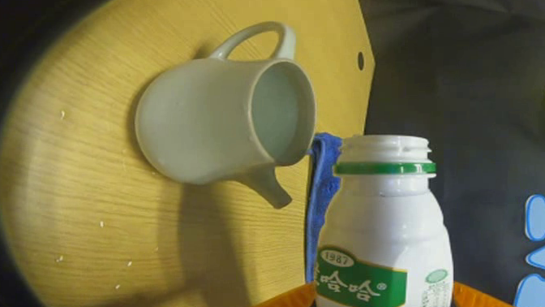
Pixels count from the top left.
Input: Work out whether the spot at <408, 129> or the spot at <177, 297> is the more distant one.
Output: the spot at <408, 129>
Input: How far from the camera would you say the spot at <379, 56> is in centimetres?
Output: roughly 56.6 centimetres
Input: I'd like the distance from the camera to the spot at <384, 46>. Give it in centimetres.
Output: roughly 55.0 centimetres
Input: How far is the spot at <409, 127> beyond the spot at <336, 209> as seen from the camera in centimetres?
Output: roughly 37.8 centimetres
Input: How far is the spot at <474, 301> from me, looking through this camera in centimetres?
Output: roughly 6.2 centimetres
